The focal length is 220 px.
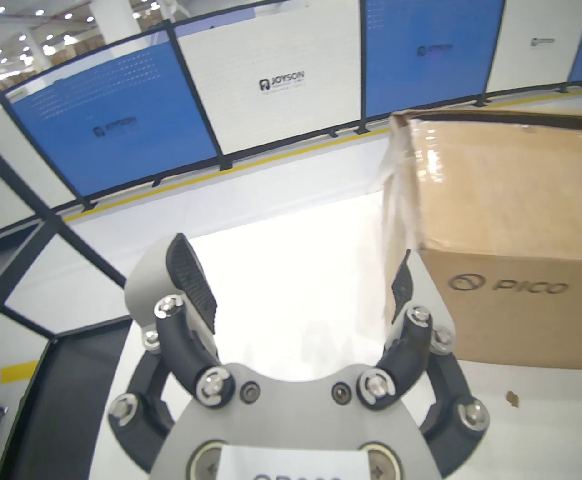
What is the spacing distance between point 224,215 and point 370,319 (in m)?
1.54

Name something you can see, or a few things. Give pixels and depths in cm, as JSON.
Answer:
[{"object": "cardboard scrap", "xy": [514, 398], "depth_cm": 17.8}]

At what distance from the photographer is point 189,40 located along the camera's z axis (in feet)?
5.06

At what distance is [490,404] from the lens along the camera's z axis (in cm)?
18.1

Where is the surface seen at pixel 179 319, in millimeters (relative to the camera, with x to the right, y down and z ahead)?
(-40, 27, 72)

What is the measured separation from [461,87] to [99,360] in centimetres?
348.8

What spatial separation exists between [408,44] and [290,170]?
1588 mm

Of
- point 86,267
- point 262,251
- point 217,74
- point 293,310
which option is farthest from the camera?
point 217,74

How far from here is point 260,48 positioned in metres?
1.69

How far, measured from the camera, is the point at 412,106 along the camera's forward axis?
2281 millimetres

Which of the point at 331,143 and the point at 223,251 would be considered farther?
the point at 331,143

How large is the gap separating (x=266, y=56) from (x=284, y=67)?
0.17 m

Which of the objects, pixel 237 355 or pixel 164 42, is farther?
pixel 164 42

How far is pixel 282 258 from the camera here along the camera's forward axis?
1.158 feet

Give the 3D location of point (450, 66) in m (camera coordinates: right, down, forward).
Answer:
(1.563, -1.777, 2.057)

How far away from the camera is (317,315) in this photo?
0.28 meters

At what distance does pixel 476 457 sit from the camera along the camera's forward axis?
15.7 centimetres

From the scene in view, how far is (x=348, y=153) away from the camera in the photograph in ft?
6.59
